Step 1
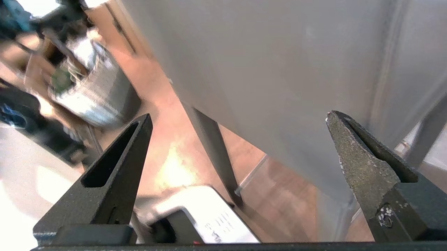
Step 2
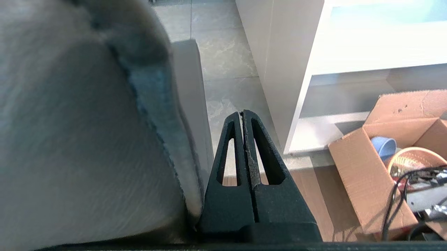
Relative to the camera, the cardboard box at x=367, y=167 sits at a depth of 0.673 m.
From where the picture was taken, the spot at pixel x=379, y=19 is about 0.721 m away.
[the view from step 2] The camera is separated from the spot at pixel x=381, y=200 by 0.608 m.
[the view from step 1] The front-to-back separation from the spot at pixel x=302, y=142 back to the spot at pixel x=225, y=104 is 0.080 m.
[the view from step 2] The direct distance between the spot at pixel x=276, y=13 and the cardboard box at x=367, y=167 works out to 0.593 m.
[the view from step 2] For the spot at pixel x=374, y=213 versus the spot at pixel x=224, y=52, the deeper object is the spot at pixel x=224, y=52.
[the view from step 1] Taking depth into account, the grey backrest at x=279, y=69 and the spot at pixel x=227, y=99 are 0.126 m apart.
